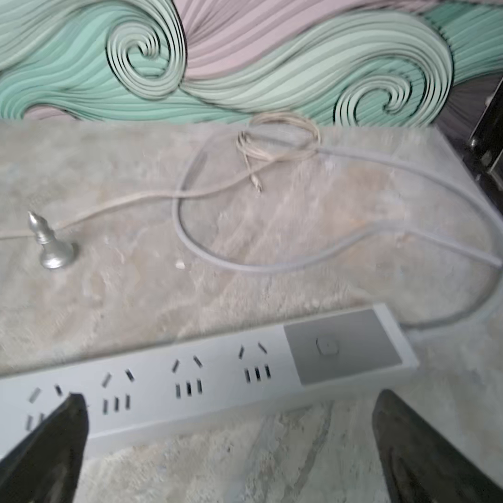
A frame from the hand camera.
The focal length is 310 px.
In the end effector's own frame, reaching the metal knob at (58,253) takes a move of 6.1 inches to the left, 2.4 inches down and 7.3 inches forward.
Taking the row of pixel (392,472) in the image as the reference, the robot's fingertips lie above it.
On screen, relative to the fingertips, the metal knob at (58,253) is higher.
